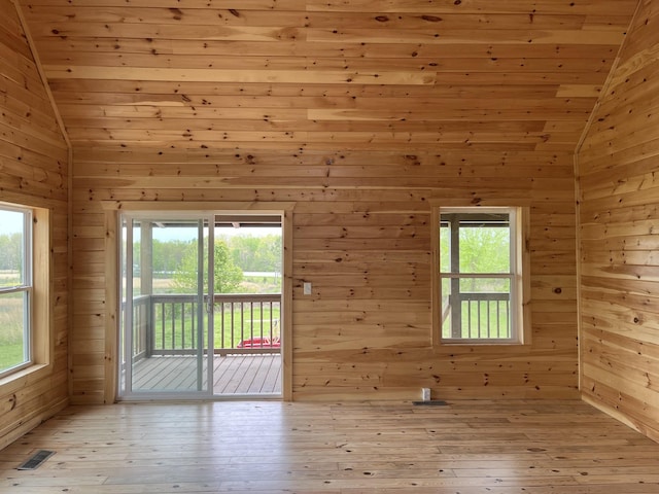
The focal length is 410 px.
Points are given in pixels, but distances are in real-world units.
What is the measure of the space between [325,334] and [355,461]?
138 cm

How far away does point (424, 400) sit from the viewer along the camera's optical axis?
4.04 metres

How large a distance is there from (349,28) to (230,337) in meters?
4.60

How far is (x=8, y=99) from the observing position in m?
3.12

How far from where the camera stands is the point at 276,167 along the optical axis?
409 centimetres

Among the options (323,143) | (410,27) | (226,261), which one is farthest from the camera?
(226,261)

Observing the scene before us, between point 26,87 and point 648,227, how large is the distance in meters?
5.06

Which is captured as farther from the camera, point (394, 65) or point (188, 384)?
point (188, 384)

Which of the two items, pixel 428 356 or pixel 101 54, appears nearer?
pixel 101 54

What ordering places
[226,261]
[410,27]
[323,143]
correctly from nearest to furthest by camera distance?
1. [410,27]
2. [323,143]
3. [226,261]

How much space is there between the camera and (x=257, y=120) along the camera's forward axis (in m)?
3.81

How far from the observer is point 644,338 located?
3.35 meters

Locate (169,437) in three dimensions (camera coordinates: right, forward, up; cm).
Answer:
(-126, 325, -150)

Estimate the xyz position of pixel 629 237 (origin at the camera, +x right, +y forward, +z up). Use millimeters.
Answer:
(2524, 3480, 82)

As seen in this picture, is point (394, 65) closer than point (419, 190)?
Yes

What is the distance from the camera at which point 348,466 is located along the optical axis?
2803 millimetres

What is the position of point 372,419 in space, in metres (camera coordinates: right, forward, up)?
(0.37, 3.63, -1.51)

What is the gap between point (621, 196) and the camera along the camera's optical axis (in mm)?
3582

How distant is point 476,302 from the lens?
4266mm

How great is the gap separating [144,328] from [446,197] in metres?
3.29

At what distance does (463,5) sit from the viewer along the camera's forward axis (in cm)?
303

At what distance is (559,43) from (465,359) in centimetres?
289

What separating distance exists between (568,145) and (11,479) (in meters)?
5.29
